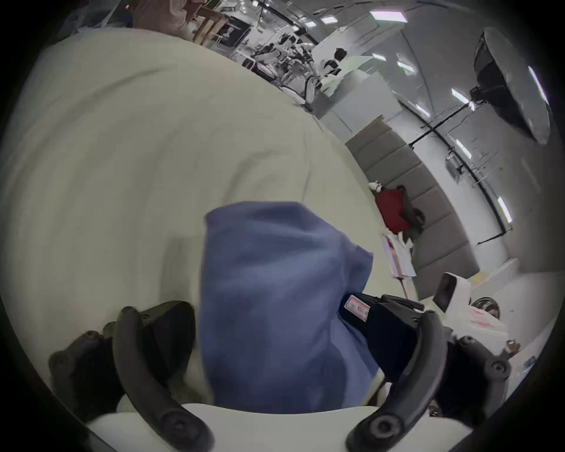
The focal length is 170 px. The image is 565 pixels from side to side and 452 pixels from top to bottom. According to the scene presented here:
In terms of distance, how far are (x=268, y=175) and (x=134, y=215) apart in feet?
0.448

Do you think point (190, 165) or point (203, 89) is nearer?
point (190, 165)

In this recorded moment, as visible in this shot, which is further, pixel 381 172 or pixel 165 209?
pixel 381 172

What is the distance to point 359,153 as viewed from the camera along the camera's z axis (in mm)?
955

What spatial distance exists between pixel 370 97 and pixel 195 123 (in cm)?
340.3

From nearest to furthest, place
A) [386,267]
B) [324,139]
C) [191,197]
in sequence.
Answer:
[191,197], [386,267], [324,139]

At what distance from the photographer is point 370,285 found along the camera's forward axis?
23.3 centimetres

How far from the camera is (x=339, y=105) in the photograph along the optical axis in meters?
2.363

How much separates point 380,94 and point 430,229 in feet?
9.803

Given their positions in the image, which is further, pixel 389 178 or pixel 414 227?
pixel 389 178

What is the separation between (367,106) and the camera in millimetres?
2293

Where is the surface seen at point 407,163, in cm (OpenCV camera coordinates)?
(67.3, -34.2, 70.4)

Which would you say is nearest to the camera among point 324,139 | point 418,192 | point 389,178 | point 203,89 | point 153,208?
point 153,208

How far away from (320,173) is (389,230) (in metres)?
0.497

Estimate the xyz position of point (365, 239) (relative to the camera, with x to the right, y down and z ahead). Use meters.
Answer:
(0.163, 0.026, 0.308)

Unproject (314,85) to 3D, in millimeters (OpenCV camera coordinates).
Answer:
(514, -2337, 2095)

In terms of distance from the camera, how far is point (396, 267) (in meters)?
0.417

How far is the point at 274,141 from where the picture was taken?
9.33 inches

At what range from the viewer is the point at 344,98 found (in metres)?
2.248

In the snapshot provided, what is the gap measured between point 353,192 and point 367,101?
310.7 cm

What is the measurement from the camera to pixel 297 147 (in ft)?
0.944

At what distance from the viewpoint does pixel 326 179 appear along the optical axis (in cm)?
31.1

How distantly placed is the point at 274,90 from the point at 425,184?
818 mm
